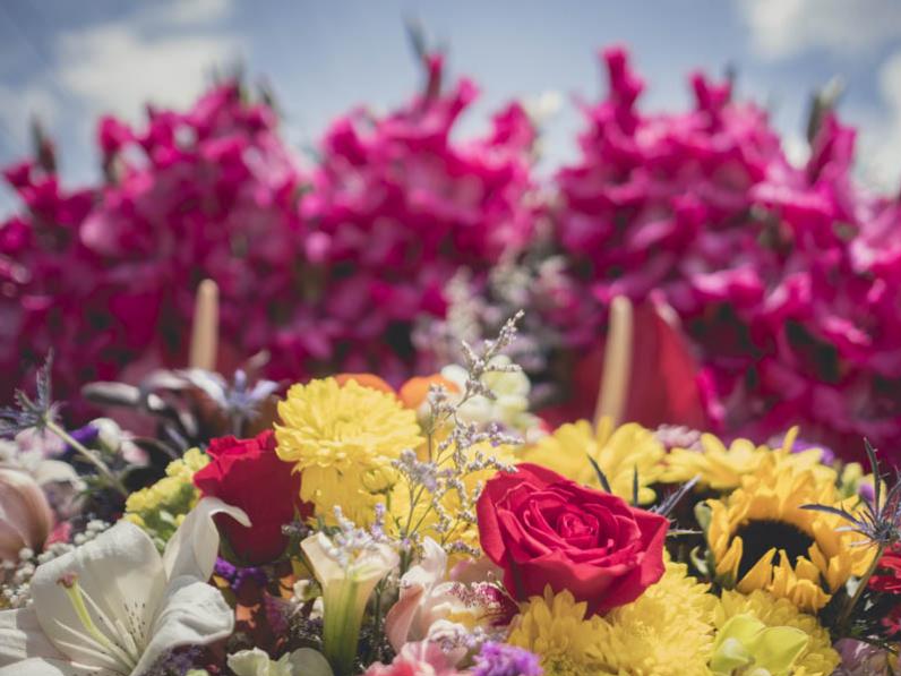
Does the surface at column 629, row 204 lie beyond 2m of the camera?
No
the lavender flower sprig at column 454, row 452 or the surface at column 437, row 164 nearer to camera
The lavender flower sprig at column 454, row 452
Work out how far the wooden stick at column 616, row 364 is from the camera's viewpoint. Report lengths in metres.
~0.761m
